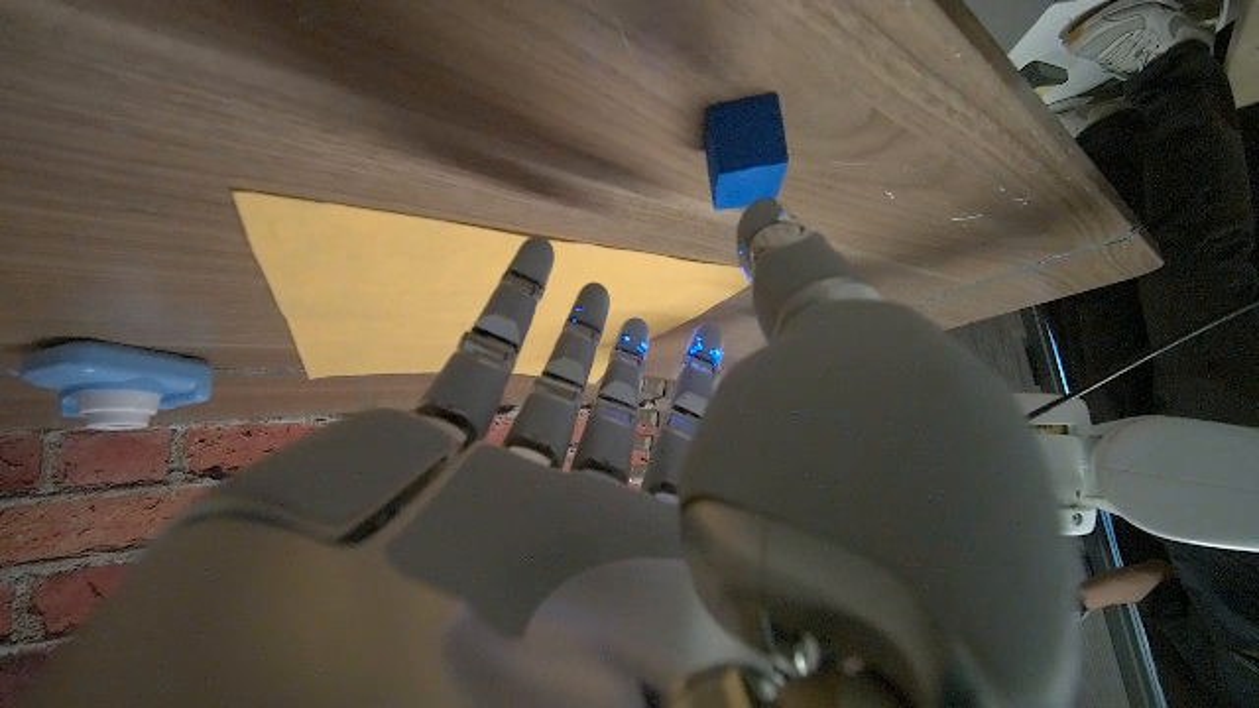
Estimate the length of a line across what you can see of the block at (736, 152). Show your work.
Actual size ≈ 2.8 cm
Edges: (706, 158), (785, 145)
Size in pixels = √((785 - 706)² + (158 - 145)²) = 80 px
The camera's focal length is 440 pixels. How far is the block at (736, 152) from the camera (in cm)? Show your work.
Distance from the camera = focal length × actual size / size in pixels = 440 × 2.8 / 80 = 15.4 cm
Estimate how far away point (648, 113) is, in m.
0.16
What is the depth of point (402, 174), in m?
0.17
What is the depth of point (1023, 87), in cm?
18.7
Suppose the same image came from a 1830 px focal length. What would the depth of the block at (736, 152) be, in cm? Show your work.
Distance from the camera = focal length × actual size / size in pixels = 1830 × 2.8 / 80 = 64.0 cm
